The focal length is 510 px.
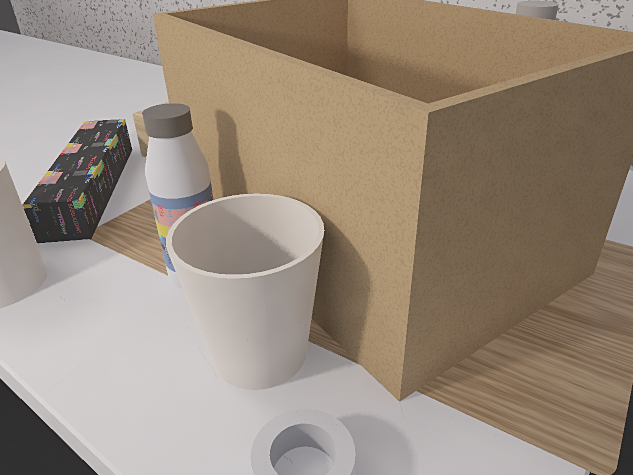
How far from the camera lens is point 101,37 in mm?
1329

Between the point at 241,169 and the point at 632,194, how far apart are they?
1.242ft

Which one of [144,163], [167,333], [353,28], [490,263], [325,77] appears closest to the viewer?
[325,77]

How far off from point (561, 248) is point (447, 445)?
0.492 feet

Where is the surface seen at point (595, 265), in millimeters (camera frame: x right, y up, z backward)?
(209, -21, -381)

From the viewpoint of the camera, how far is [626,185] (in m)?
0.505

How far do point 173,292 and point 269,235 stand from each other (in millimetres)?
107

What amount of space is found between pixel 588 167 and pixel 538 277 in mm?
75

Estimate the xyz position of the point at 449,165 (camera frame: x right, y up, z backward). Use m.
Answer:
(0.058, 0.031, -0.221)

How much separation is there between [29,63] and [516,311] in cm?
100.9

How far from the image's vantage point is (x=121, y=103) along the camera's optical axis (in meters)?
0.757

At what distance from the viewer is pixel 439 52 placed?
0.426 metres

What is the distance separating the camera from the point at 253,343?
27.2 centimetres

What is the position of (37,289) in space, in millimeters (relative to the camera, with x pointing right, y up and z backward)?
(-212, -39, -386)

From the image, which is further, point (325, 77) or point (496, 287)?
point (496, 287)

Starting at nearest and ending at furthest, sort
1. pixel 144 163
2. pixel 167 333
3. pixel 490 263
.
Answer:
pixel 490 263 → pixel 167 333 → pixel 144 163

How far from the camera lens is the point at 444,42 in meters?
0.419

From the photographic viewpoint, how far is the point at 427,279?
25.1 cm

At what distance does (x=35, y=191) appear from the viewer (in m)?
0.435

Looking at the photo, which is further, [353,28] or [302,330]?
[353,28]

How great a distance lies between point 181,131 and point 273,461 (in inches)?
8.00

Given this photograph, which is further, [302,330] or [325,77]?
[302,330]

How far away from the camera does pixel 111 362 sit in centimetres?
32.1
